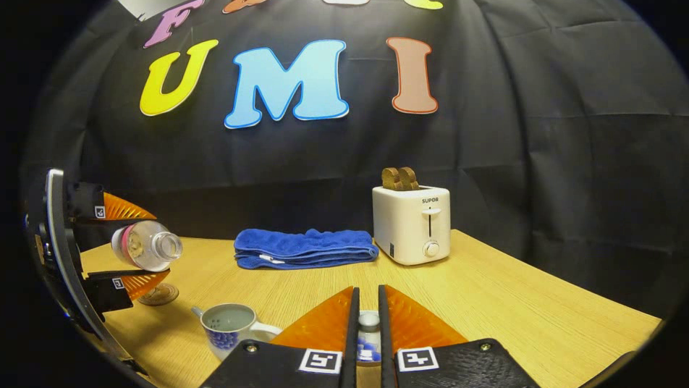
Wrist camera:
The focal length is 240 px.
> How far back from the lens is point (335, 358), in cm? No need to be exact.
Approximately 6 centimetres
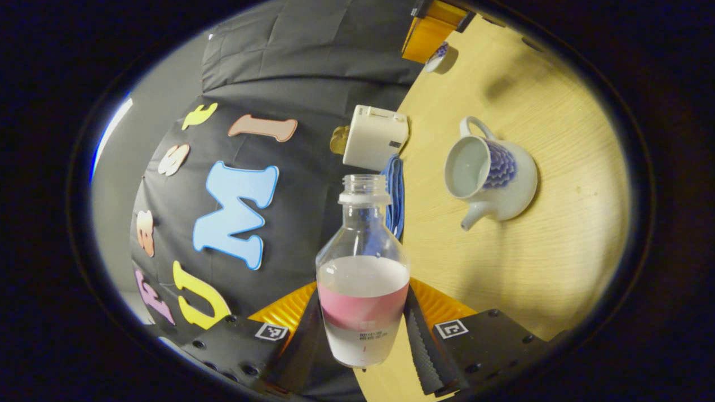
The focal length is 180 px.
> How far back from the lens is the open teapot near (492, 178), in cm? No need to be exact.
Approximately 10 centimetres
